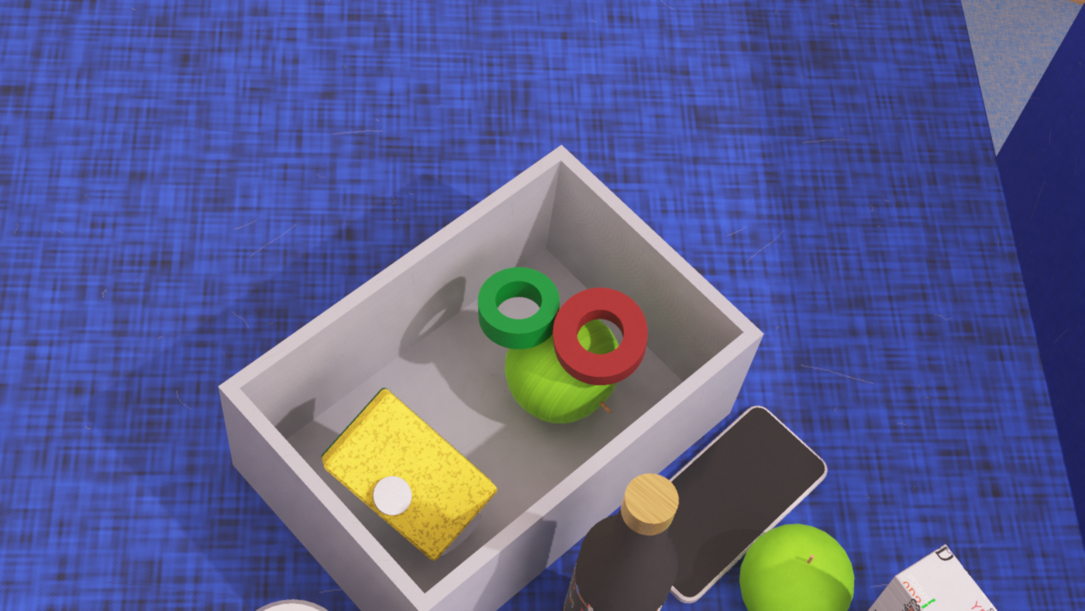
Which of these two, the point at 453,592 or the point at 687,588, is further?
the point at 687,588

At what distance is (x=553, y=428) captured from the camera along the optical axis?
115.1 centimetres

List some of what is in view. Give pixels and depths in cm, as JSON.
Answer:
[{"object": "coin", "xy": [392, 495], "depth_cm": 102.5}, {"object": "sponge", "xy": [415, 461], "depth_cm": 103.1}]

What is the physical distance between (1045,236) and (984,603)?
2.198 feet

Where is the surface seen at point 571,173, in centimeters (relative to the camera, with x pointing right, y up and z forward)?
(2.1, 9.3, 112.7)

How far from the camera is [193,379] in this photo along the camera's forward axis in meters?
1.149

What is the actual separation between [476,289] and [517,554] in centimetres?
24.4

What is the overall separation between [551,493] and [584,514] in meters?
0.077

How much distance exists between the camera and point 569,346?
1.071 meters

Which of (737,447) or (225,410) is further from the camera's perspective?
(737,447)

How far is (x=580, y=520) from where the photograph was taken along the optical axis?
1.072 m

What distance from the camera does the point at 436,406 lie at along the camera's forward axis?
115.2cm

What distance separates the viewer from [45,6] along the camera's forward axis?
1.307 metres

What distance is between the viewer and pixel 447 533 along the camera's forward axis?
104.0 cm

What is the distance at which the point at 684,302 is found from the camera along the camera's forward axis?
43.67 inches

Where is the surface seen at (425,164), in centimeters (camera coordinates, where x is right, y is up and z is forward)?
(-9.2, 11.1, 126.1)

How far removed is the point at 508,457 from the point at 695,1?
0.465 metres

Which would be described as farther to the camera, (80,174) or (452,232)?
(80,174)
